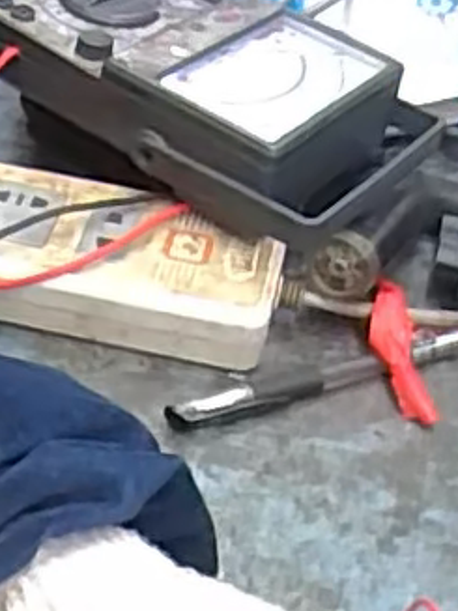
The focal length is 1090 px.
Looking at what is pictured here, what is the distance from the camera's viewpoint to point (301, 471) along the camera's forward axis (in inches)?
16.36

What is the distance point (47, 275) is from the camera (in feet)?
1.422

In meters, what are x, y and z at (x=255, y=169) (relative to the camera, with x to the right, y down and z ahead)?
(0.010, -0.053, 0.426)

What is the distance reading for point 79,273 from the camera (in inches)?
17.09

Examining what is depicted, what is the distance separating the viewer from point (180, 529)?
0.305 meters

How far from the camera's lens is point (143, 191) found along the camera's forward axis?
0.465 meters

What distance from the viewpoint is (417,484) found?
41.6 cm

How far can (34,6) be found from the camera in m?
0.491

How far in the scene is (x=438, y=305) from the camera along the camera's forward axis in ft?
1.579

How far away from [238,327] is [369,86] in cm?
13.0

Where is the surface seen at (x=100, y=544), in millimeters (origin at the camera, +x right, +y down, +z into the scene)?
(-32, 60, 272)

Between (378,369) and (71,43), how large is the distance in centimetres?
19.2

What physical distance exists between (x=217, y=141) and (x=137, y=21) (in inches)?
3.65

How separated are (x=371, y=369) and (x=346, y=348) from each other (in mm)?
15

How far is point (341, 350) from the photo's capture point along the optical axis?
45.9 cm

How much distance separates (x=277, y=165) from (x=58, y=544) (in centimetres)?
20.1

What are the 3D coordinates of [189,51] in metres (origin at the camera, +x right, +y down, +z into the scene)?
(-0.017, -0.110, 0.472)

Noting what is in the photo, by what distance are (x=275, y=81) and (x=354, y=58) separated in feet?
0.127
